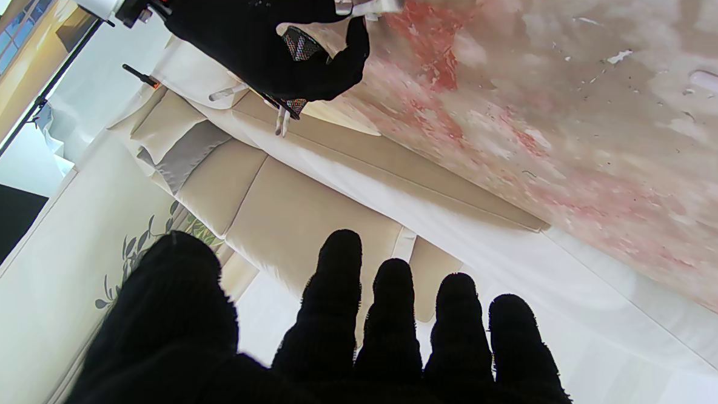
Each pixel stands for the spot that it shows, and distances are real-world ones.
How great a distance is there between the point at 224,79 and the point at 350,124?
1.590 feet

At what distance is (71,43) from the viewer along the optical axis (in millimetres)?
1686

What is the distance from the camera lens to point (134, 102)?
1.098 metres

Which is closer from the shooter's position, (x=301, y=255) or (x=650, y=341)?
(x=650, y=341)

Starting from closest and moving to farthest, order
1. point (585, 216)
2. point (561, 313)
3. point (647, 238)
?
1. point (647, 238)
2. point (585, 216)
3. point (561, 313)

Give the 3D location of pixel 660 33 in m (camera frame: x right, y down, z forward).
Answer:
(0.139, -0.078, 0.146)

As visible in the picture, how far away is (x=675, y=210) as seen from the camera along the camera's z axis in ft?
0.861

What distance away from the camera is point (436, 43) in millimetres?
272

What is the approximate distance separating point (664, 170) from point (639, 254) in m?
0.220

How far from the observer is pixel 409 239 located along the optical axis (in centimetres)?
59.2

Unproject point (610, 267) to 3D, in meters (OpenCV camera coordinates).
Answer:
(0.365, 0.096, 0.463)

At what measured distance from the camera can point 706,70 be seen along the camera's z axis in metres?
0.146

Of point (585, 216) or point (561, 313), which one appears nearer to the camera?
point (585, 216)

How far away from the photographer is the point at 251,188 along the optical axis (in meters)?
0.753

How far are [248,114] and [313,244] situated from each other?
417mm

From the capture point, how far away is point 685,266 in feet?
1.103

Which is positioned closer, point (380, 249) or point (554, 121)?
point (554, 121)

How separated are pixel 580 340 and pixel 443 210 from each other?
27.2 centimetres

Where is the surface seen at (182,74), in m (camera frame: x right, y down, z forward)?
(-0.540, -0.391, 1.035)

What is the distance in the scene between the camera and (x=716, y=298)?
35.1 cm

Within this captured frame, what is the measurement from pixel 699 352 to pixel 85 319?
1148 mm

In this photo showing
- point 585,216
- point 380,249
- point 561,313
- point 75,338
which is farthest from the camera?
point 75,338

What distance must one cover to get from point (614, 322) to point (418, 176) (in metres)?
0.364
